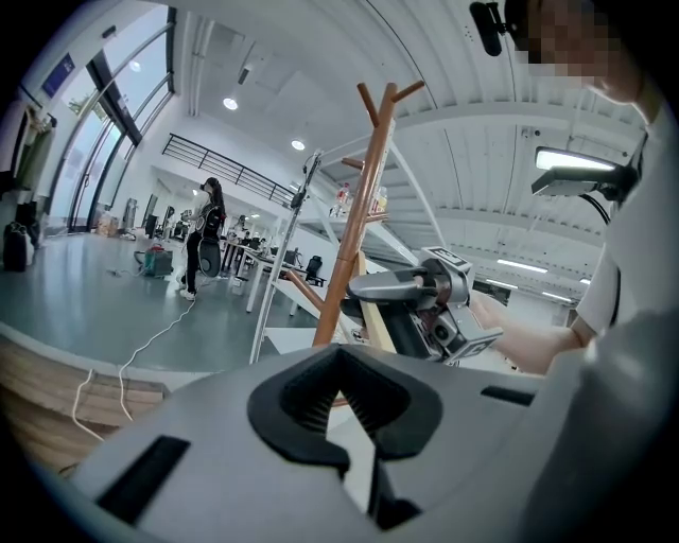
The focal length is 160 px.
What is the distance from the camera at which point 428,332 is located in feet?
0.59

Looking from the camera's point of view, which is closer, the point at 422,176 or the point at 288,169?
the point at 422,176

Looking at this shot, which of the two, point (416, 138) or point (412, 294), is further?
point (416, 138)

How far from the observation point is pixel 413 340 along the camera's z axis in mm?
175

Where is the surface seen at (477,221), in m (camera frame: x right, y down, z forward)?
(2.256, -0.799, 2.057)

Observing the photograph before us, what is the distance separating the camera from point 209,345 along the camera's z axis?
104.5 centimetres

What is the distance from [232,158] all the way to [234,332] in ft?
15.61

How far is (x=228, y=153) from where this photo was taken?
3372 millimetres

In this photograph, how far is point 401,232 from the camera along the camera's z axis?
1734mm

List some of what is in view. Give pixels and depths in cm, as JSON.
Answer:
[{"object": "rack", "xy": [357, 222], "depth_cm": 25.3}]

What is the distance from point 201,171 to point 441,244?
18.612 ft

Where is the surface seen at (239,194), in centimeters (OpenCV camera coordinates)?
(-294.7, -225.9, 407.8)

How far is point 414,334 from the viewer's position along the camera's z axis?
179 mm

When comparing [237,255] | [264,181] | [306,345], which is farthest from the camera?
[264,181]

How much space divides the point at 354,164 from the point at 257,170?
5.34 metres

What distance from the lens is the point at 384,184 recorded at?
0.95 meters

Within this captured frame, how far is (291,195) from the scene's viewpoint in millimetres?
4981

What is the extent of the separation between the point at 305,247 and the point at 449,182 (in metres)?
4.07
